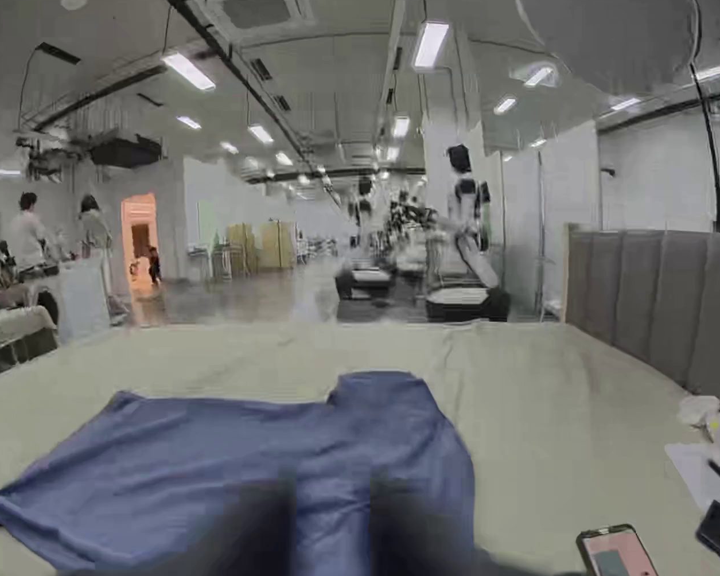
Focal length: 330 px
[INFO] nearer of the surface at 543,253 and the surface at 520,281: surface at 543,253
[INFO] nearer of the surface at 440,435 and the surface at 272,152: surface at 440,435
[INFO] range the surface at 543,253 to the surface at 440,435 (cm): 332
[INFO] farther from lens, the surface at 402,330 or the surface at 567,521: surface at 402,330
[INFO] the surface at 559,153 z distance from camera (cm): 264
